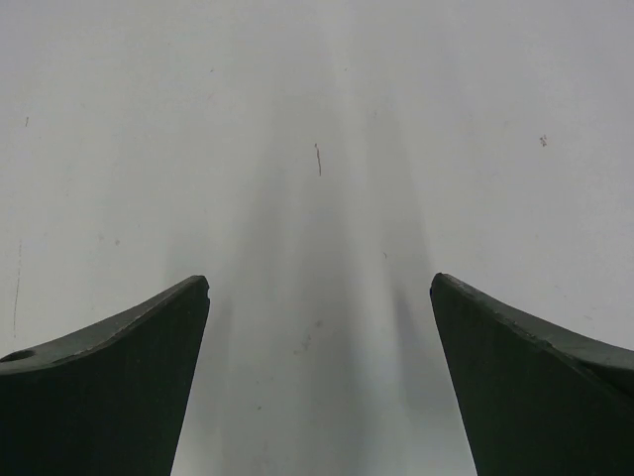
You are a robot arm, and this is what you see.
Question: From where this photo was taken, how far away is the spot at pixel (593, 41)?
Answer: 26.0 cm

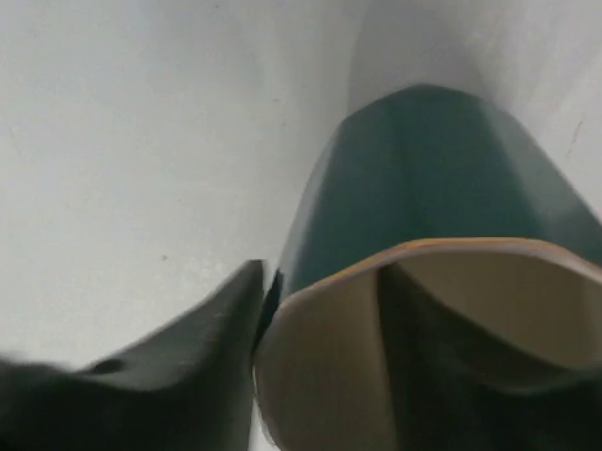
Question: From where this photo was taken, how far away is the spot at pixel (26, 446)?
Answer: 3.8 cm

